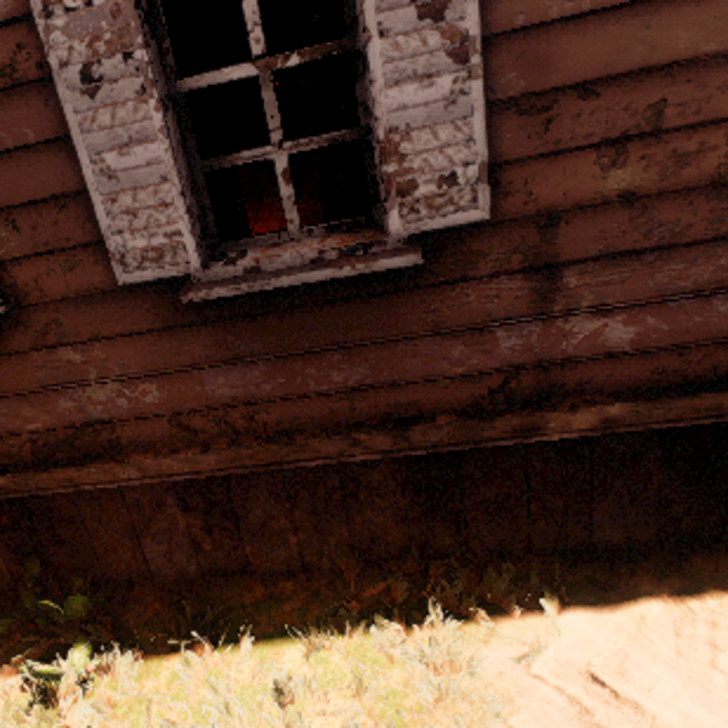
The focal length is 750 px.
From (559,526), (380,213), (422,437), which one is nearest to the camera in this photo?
(380,213)

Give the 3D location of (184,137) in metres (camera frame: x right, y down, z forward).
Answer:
(-0.72, -0.88, 2.94)

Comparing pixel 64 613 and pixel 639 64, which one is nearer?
pixel 639 64

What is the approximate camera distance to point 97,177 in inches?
112

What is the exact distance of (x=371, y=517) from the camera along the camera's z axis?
385cm

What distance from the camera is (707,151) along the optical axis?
299 centimetres

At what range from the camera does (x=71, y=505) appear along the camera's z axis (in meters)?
3.79

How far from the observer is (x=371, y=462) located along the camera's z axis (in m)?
3.70

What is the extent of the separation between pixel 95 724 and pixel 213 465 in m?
1.28

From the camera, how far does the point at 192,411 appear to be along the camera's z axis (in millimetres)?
3404

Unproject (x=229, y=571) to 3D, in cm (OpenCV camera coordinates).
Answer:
(-75, 114, 401)

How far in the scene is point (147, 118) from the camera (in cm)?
276

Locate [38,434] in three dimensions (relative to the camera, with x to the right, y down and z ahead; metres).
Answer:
(-1.61, 0.35, 3.46)

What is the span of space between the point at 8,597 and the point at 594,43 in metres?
3.91

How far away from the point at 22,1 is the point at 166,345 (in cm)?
142

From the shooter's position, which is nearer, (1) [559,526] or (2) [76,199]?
(2) [76,199]

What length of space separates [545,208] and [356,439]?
1184mm

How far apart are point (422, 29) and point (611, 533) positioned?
2494mm

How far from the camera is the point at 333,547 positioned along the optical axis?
394cm

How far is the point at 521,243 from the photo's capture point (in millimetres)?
3112

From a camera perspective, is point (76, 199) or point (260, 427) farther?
point (260, 427)

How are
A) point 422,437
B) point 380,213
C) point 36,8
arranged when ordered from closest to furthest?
point 36,8 < point 380,213 < point 422,437

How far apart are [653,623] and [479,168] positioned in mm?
2099
